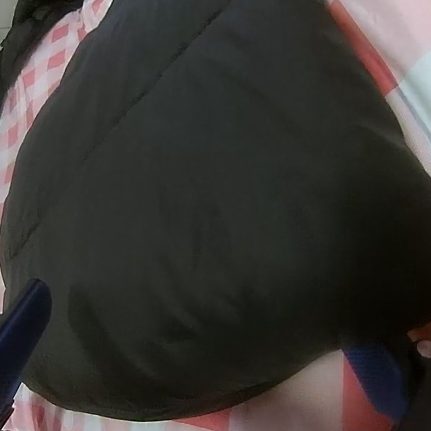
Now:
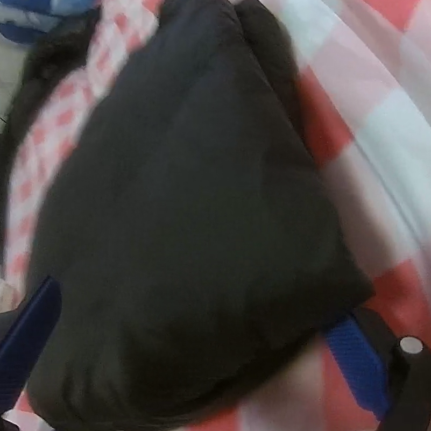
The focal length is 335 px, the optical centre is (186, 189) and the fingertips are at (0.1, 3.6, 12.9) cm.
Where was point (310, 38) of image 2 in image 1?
out of view
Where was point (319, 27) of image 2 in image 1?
out of view
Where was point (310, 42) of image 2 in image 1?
out of view
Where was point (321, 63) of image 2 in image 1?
out of view
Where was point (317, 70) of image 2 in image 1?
[348, 5]
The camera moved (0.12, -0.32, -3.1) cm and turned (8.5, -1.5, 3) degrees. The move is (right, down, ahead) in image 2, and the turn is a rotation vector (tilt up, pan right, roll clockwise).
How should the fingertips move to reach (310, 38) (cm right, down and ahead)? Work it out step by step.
Match in image 1: out of view, so can't triangulate
Estimated depth ≈ 14.9 cm
Right of the camera ≈ 6.3 cm
Down from the camera ≈ -7.7 cm
From the fingertips = (right, down, depth) − fingertips = (6.3, -7.7, 14.9) − (0.1, 3.6, 12.9) = (6.2, -11.3, 2.0) cm
If I closed now, would that point be between the fingertips? no
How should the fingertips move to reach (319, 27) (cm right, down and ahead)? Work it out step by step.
Match in image 1: out of view, so can't triangulate
Estimated depth ≈ 14.5 cm
Right of the camera ≈ 6.7 cm
Down from the camera ≈ -8.2 cm
From the fingertips = (right, down, depth) − fingertips = (6.7, -8.2, 14.5) − (0.1, 3.6, 12.9) = (6.6, -11.8, 1.6) cm
If I closed now, would that point be between the fingertips? no
